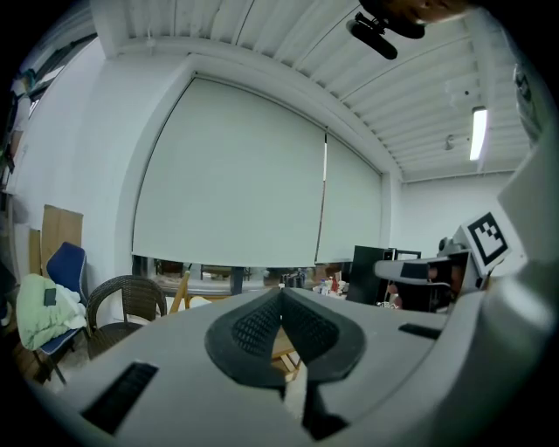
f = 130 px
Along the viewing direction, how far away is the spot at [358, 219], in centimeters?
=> 191.9 centimeters
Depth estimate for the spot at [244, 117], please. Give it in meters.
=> 1.096 meters
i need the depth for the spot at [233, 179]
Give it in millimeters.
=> 1065 millimeters
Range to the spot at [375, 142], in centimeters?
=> 182.2 centimeters
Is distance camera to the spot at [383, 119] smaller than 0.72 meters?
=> no
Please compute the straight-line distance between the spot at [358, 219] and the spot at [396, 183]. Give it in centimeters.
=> 187.8 centimeters
